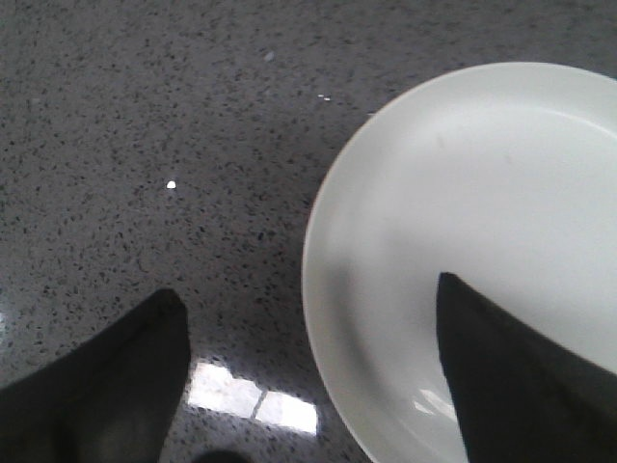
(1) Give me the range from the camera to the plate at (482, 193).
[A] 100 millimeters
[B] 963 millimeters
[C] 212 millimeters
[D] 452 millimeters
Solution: [C]
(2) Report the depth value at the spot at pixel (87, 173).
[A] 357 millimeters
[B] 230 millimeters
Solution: [B]
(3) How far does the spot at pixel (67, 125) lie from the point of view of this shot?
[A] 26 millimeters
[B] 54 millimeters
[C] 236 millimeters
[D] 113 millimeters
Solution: [C]
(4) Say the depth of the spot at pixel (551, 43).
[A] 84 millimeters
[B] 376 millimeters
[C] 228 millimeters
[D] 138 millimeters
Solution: [C]
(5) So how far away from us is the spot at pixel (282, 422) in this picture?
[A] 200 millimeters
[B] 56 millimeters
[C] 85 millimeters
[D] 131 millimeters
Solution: [A]
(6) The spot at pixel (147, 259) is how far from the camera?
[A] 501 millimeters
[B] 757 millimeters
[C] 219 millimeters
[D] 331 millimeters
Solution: [C]
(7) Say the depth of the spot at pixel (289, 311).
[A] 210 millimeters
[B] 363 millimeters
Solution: [A]
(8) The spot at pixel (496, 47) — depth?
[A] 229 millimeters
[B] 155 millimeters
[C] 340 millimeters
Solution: [A]
